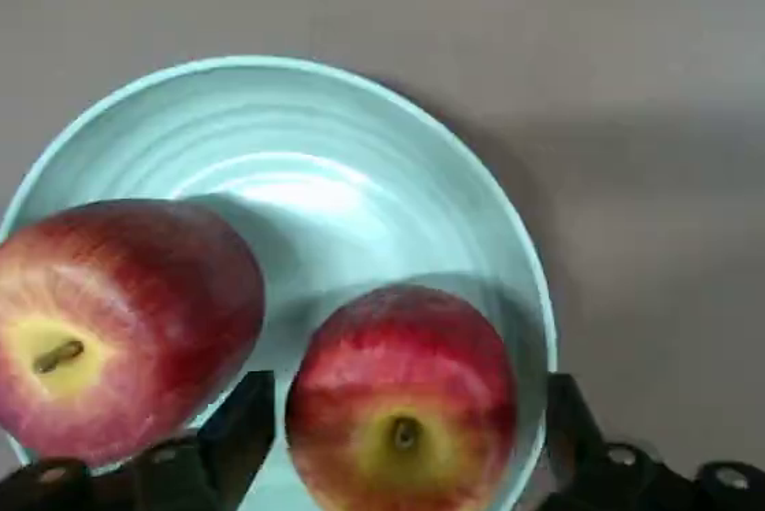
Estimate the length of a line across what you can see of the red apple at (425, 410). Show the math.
Actual size ≈ 6.4 cm
Edge pixels: (286, 410), (515, 410)
Apparent size = 515 − 286 = 229 px
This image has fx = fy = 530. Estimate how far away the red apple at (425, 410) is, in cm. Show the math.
Depth = focal length × actual size ÷ apparent size = 530 × 6.4 ÷ 229 = 14.8 cm
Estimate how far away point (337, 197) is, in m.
0.191
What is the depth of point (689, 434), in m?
0.199
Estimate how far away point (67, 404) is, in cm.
14.0
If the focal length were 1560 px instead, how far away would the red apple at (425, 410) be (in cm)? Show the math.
Depth = focal length × actual size ÷ apparent size = 1560 × 6.4 ÷ 229 = 43.6 cm
